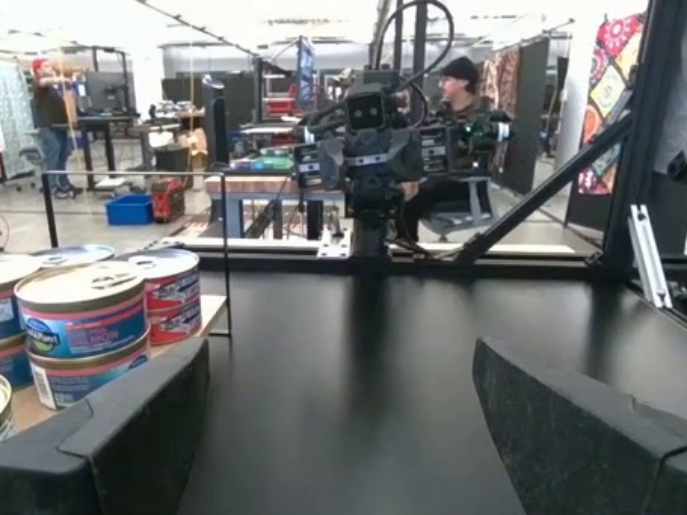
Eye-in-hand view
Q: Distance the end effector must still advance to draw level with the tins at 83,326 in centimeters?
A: 19
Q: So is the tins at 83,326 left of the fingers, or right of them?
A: left
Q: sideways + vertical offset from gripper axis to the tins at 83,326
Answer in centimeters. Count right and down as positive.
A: (-15, 8)
